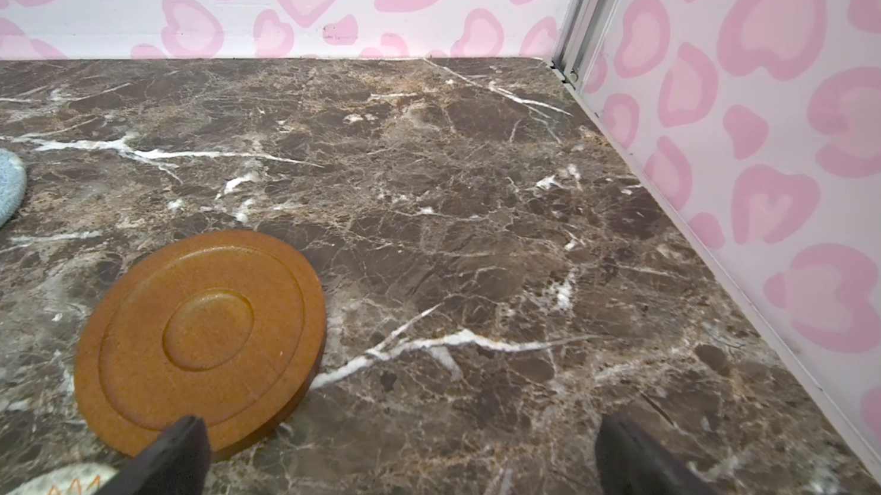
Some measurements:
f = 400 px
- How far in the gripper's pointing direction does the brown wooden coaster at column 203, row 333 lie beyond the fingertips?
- 8 cm
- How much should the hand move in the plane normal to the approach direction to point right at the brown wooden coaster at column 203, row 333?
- 9 cm left; 5 cm down
